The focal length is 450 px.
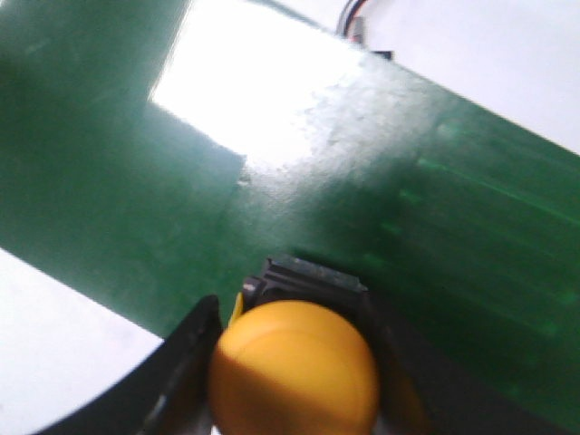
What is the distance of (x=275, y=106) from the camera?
0.616 ft

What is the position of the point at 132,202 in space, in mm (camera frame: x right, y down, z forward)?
(-69, -2, 199)

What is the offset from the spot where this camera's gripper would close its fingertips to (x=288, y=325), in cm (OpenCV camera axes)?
(-0.3, -0.8, -2.7)

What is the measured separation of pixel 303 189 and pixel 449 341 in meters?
0.086

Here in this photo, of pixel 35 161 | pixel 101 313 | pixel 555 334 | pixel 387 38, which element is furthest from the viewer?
pixel 101 313

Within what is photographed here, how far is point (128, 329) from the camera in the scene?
27.9cm

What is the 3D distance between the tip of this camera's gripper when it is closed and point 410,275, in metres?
0.083

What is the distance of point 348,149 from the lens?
0.606ft

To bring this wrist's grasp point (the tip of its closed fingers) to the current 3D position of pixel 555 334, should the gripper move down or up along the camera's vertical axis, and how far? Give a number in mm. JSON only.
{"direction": "down", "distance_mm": 19}

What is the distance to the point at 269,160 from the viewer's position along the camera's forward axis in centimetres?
19.0

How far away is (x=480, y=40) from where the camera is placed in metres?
0.244

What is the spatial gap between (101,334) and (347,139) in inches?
7.98

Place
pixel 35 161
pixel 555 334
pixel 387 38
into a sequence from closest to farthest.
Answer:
pixel 555 334 → pixel 35 161 → pixel 387 38

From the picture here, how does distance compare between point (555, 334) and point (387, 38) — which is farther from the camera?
point (387, 38)

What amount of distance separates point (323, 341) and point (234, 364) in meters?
0.018

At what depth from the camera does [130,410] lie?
6.7 centimetres

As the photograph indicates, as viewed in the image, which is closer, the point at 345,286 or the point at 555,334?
the point at 345,286

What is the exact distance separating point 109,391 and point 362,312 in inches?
2.24

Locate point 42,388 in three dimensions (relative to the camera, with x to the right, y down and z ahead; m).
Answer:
(-0.157, 0.116, 0.288)

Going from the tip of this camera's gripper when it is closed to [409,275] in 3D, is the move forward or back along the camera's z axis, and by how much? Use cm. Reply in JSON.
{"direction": "forward", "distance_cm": 6.8}

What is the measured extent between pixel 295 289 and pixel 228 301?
3.60 inches

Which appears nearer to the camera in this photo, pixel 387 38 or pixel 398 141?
pixel 398 141

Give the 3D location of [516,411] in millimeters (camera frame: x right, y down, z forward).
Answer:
(33, 30, 65)

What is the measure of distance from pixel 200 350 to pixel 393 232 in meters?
0.116

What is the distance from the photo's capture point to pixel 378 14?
0.815ft

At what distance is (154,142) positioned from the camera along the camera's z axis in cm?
19.6

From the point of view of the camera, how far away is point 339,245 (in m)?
0.188
